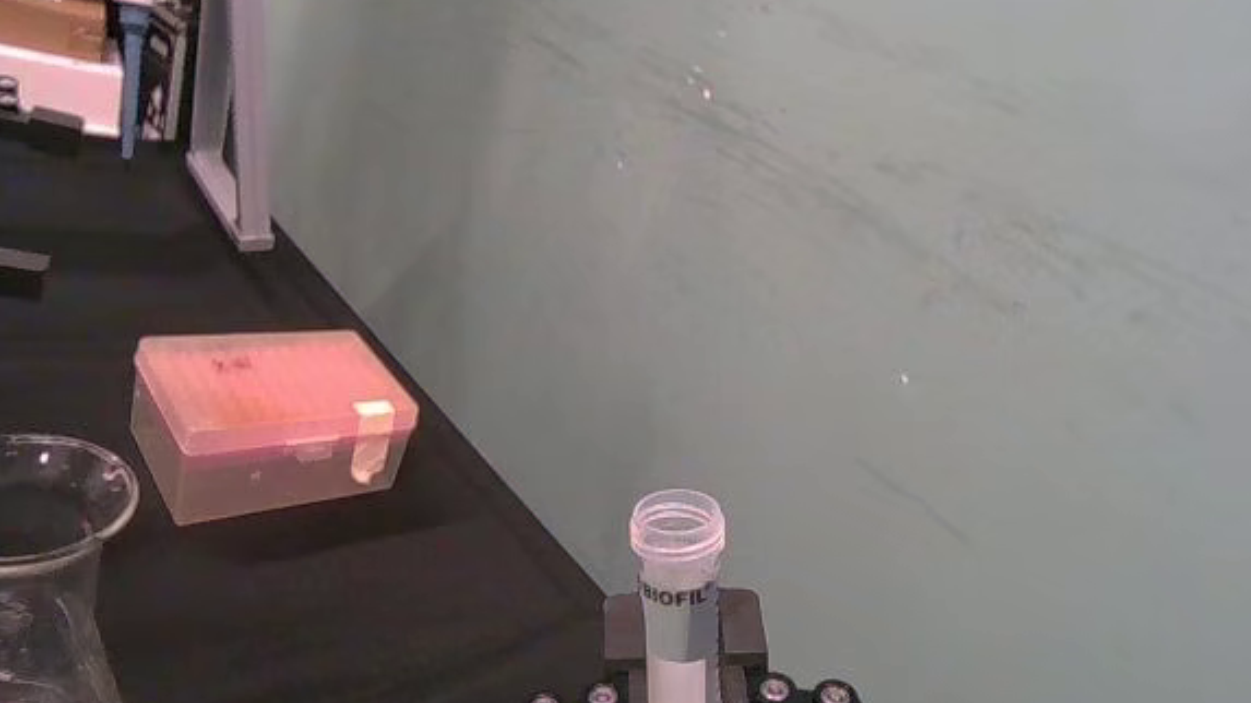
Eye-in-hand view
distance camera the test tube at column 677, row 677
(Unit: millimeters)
149 mm, roughly.
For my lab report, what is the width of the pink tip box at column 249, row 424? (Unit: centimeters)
Somewhere near 9.1 cm.
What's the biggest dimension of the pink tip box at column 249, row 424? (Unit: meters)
Estimated 0.135 m.
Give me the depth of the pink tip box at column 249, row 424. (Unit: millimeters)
Maybe 388 mm.
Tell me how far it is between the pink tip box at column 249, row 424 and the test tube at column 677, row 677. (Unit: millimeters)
~302 mm
